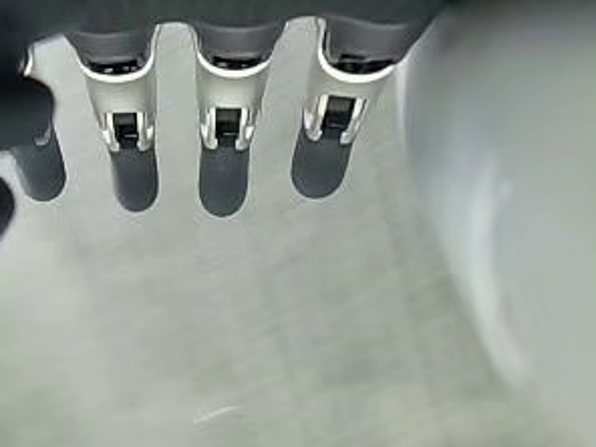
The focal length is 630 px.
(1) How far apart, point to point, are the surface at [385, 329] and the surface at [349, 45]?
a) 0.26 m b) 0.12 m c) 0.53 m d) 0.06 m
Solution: c)
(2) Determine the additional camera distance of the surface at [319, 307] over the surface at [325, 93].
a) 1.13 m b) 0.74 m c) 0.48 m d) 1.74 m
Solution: c)
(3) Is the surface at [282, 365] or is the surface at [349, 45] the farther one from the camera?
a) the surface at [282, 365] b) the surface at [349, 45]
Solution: a)
